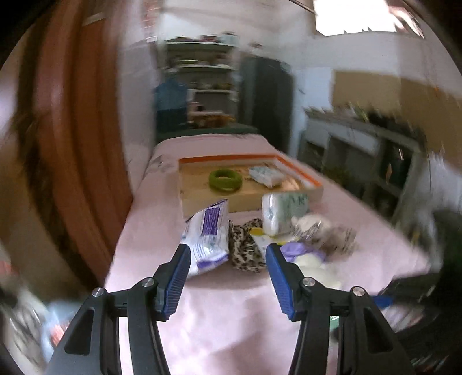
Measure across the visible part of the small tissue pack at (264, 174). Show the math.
Physical size ≈ 8.2 cm
Edge pixels: (250, 167), (281, 183)
Size in pixels = sqrt((281 - 250)^2 + (183 - 167)^2) = 35 px
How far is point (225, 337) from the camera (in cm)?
12.6
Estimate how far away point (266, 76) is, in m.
1.93
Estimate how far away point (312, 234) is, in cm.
17.5
